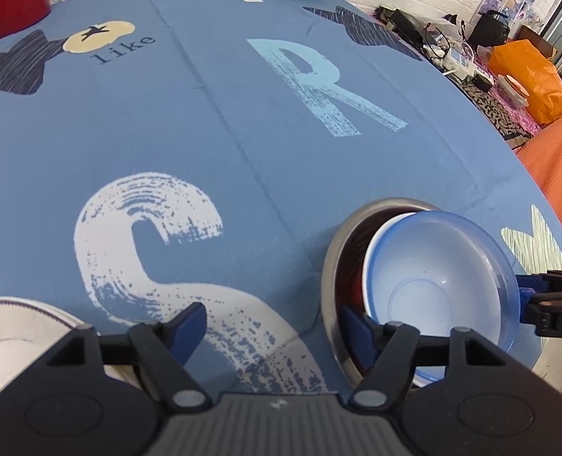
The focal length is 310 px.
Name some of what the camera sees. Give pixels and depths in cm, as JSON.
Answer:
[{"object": "white bowl", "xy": [376, 248], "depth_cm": 16.1}, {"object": "steel bowl", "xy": [331, 255], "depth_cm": 15.9}, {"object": "translucent blue bowl", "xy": [449, 272], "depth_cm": 18.2}, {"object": "blue tablecloth", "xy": [231, 137], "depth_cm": 25.3}]

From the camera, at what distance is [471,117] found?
0.410 metres

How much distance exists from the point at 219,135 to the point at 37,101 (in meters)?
0.214

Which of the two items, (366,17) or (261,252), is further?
(366,17)

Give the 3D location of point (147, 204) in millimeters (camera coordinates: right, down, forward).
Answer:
(-94, -17, 203)

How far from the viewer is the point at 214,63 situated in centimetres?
31.0

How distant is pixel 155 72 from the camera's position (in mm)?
282

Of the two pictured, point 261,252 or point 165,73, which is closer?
point 261,252

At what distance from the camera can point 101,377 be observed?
59 mm

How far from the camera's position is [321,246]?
0.717ft

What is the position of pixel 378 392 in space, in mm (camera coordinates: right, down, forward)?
(22, 37, 60)

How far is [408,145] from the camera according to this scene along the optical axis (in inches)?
12.23

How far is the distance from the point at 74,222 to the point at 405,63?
0.525 m

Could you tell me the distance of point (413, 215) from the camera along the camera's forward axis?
0.171m

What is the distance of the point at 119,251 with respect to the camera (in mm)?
181

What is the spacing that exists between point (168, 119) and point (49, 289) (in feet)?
0.564

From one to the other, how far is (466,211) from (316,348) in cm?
22.2

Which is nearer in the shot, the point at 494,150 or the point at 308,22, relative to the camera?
the point at 494,150
